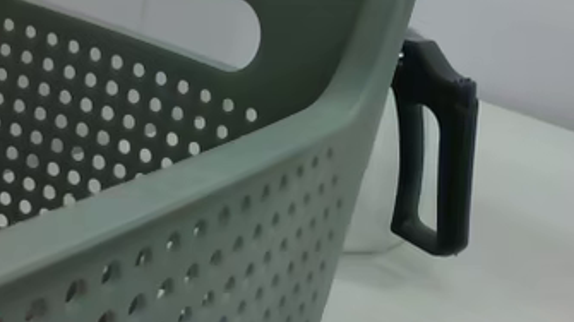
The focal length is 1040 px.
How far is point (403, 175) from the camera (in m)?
0.536
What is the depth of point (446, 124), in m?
0.507
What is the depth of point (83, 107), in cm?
40.7
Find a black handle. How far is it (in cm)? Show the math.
Position in the image: (427, 83)
Opposite edges: (433, 254), (435, 45)
Apparent size = √((435 - 433)² + (254 - 45)²) = 209 px
Physical size ≈ 10.5 cm
Distance = focal length × physical size / apparent size = 1040 × 10.5 / 209 = 52.2 cm
